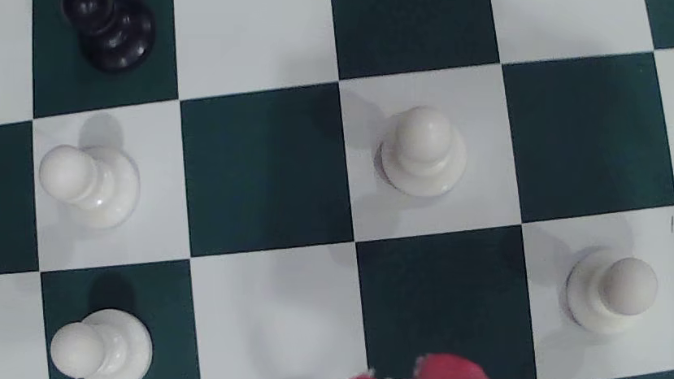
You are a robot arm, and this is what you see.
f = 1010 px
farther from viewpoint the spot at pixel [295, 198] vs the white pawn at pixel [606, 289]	The spot at pixel [295, 198]
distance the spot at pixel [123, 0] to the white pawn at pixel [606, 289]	12.7 centimetres
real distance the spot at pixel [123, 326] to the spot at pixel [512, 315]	8.6 centimetres
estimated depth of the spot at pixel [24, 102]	23.5 centimetres
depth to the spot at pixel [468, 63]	22.7 centimetres
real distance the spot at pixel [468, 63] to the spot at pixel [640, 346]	7.5 centimetres
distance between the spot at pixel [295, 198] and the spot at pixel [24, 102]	7.1 centimetres
